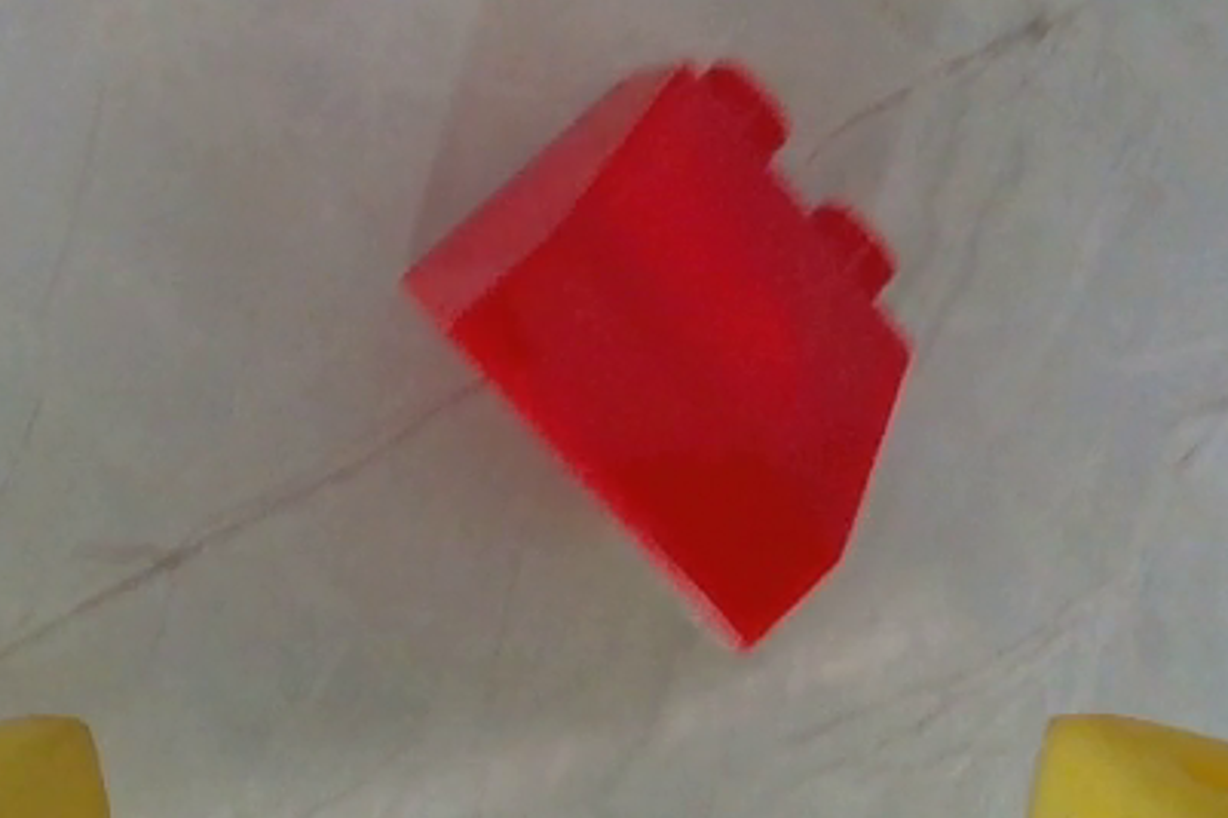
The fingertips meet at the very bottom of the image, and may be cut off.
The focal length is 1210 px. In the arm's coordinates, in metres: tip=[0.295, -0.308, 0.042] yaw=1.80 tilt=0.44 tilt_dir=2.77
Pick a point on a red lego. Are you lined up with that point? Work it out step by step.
Red lego: at (687, 329)
Spot straight below the gripper: (507, 676)
Error right in the image ≈ 0.007 m
Error up in the image ≈ 0.035 m
Image right, in the arm's axes = (cos(yaw), sin(yaw)) = (cos(1.80), sin(1.80)) = (-0.227, 0.974)
Image up, in the arm's axes = (-sin(yaw), cos(yaw)) = (-0.974, -0.227)
Move = error right × image right + error up × image up = 0.007 × (-0.227, 0.974) + 0.035 × (-0.974, -0.227) = (-0.036, -0.001) m
Goal = tip + move = (0.295, -0.308) + (-0.036, -0.001) = (0.259, -0.309) m
Length of the move = √((-0.036)² + (-0.001)²) = 0.036 m
Lined up (within 0.02 m)? 0.036 ≥ 0.02, so no
